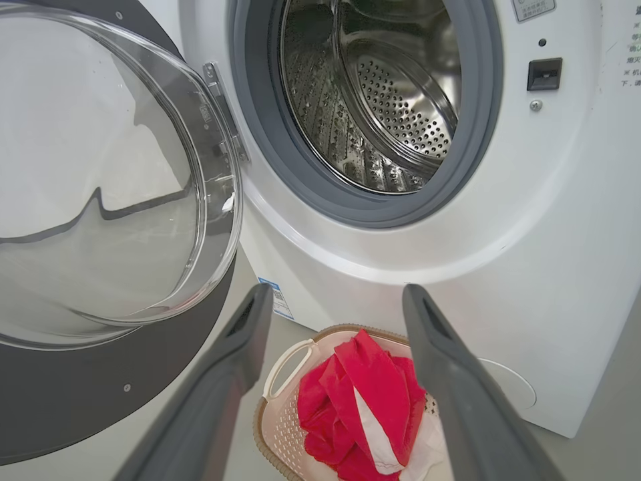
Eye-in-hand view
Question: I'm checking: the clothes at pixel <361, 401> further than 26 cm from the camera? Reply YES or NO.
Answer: YES

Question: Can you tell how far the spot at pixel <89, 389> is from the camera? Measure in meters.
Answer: The camera is 0.292 m from the spot at pixel <89, 389>.

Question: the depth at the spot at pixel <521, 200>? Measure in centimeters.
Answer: It's about 29.5 cm away.

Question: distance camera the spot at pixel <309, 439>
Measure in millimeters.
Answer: The depth is 451 mm.

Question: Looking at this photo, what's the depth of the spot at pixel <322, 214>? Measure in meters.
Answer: Looks like 0.490 m.

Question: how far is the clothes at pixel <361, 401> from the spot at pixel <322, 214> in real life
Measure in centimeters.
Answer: I get 26.0 cm.

